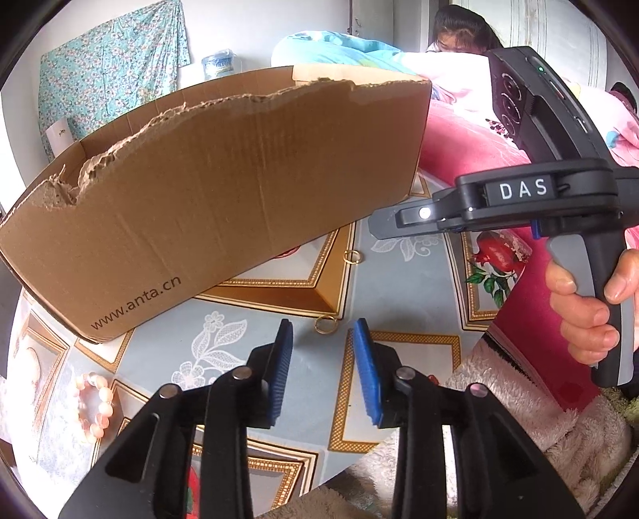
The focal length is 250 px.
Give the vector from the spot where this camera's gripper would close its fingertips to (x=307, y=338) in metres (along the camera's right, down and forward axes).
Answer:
(-0.006, 0.003, -0.001)

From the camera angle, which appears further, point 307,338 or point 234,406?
point 307,338

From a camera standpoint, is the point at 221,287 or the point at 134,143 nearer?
the point at 134,143

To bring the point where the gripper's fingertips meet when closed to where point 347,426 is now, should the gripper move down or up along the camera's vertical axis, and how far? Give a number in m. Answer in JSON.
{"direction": "down", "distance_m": 0.039}

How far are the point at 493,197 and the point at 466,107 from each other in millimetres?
537

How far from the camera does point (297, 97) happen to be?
0.314 ft

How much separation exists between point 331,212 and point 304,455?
149 mm

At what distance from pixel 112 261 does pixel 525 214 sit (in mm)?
187

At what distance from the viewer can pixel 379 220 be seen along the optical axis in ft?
0.461

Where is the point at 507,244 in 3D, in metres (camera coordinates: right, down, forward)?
(0.168, -0.022, 0.172)

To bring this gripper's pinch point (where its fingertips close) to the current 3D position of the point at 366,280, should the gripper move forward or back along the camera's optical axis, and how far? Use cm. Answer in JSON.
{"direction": "forward", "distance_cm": 2.3}

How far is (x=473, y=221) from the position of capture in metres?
0.079

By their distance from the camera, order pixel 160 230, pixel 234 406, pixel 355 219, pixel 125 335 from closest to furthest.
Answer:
pixel 234 406
pixel 160 230
pixel 125 335
pixel 355 219

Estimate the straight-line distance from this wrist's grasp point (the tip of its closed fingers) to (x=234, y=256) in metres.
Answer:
0.069

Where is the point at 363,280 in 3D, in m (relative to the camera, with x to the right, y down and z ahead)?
(0.028, 0.007, 0.154)

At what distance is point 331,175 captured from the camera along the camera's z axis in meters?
0.144

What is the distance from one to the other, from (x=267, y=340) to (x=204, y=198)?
0.082 m

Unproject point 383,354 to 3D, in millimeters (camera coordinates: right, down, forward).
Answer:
(25, 34, 91)

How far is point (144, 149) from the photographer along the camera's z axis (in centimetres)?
7.3

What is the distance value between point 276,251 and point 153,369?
0.112 meters

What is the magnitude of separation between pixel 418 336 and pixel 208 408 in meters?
0.112

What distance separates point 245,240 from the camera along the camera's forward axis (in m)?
0.142

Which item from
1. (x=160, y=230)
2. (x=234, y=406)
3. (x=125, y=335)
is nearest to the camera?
(x=234, y=406)

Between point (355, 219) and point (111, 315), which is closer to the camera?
point (111, 315)

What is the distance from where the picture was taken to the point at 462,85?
1.179 ft

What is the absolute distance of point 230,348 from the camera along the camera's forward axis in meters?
0.125

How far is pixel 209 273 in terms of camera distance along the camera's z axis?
141mm
